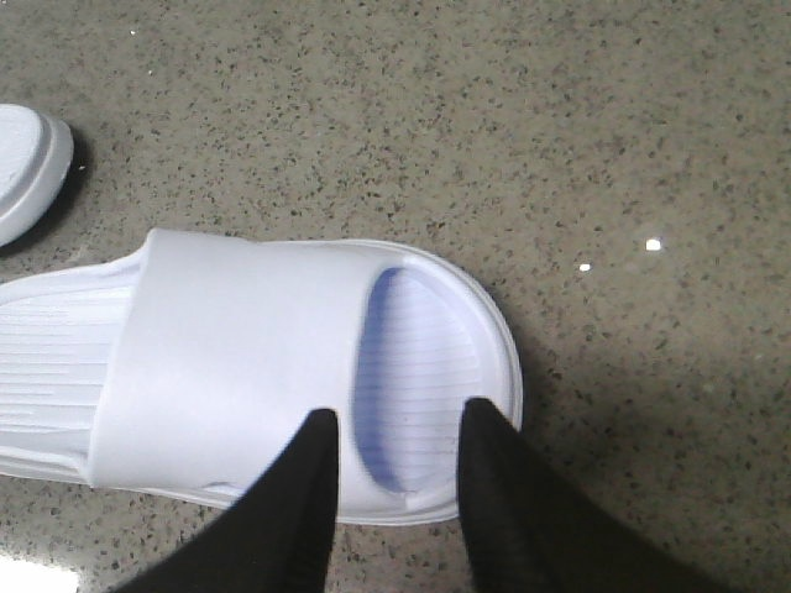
1. gripper has to go left to reach the slipper near 163,370?
[A] No
[B] Yes
B
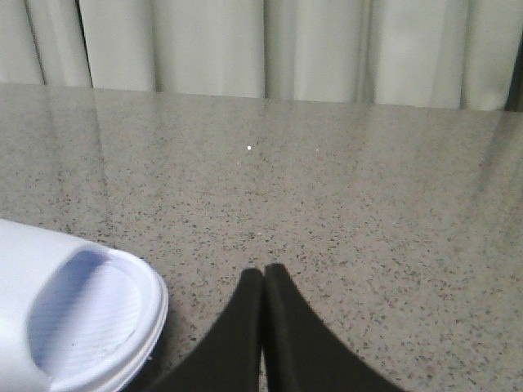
2. gripper has to go left to reach the slipper near 84,304?
[A] No
[B] Yes
B
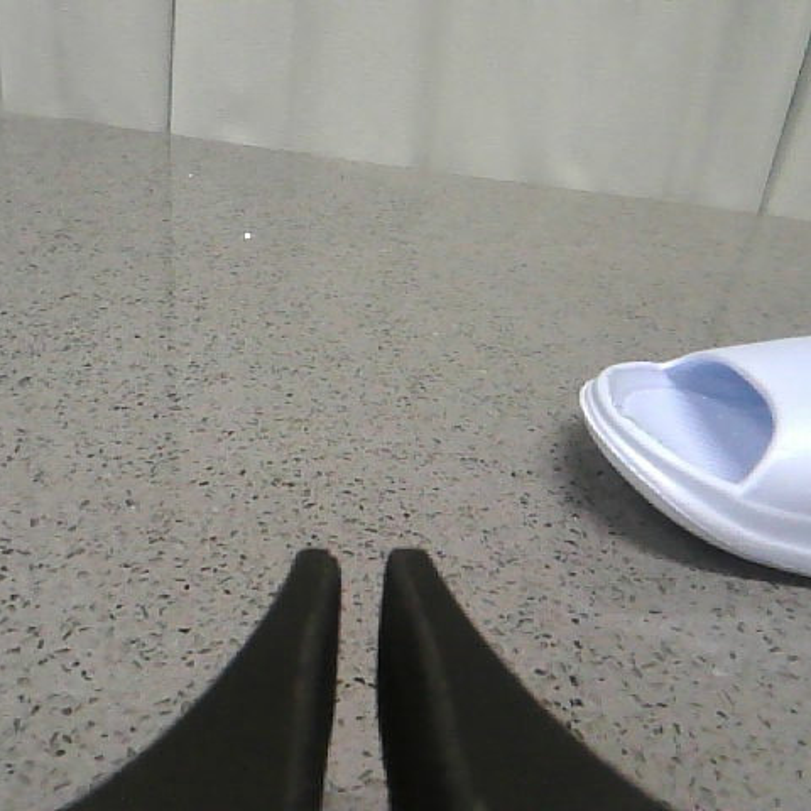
3. gripper has to go left to reach the slipper near 767,446?
[A] No
[B] Yes
A
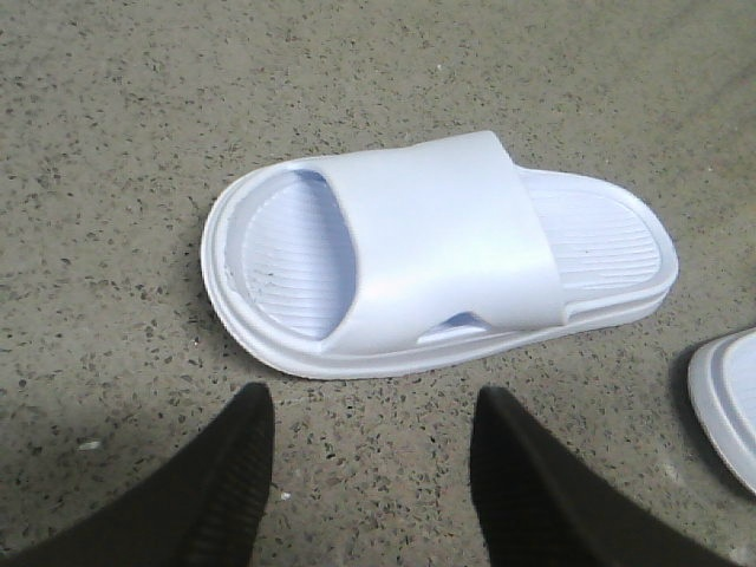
4. gripper has to go left to reach the slipper near 431,254?
[A] Yes
[B] No
B
